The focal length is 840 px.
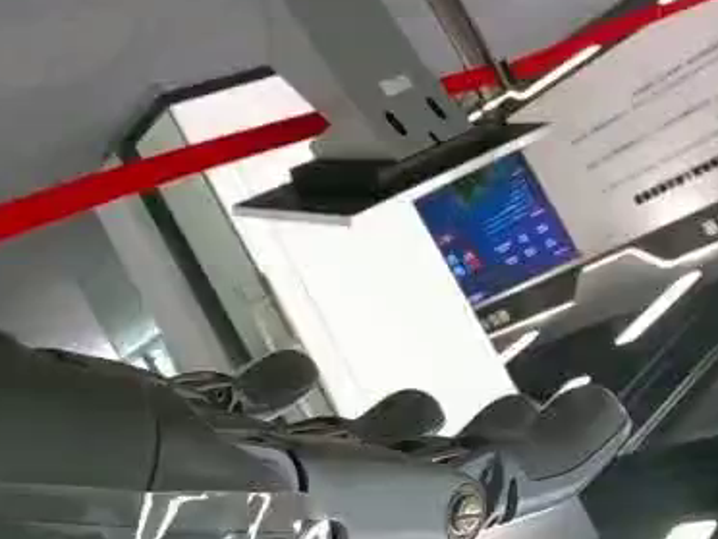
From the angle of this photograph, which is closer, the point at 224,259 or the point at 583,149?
the point at 224,259

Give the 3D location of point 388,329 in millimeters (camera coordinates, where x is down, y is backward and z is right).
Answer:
(249, -3564, 133)

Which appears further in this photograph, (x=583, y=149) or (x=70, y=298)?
(x=583, y=149)

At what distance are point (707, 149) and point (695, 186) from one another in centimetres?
29.9

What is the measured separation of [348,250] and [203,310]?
69.8 cm

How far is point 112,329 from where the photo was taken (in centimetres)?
378.6

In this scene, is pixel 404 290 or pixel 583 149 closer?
pixel 404 290

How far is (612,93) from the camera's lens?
6.497 meters

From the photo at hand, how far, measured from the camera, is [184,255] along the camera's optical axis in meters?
3.760

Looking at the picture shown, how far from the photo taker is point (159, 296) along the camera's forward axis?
3873 mm

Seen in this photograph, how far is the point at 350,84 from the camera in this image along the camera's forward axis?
1.346 m

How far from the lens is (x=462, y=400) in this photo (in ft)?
11.878

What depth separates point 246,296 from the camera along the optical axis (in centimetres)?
353.9

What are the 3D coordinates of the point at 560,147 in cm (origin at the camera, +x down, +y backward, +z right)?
(-99.0, -665.5, 164.7)

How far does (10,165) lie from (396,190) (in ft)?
7.602

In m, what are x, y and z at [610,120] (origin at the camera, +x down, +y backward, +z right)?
(-1.192, -6.514, 2.026)

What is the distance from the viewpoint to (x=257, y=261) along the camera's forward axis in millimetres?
3380

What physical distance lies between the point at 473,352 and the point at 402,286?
0.445m

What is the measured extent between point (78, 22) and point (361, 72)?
1.407m

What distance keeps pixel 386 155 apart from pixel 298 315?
210.7cm

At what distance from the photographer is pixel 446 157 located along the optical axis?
52.95 inches
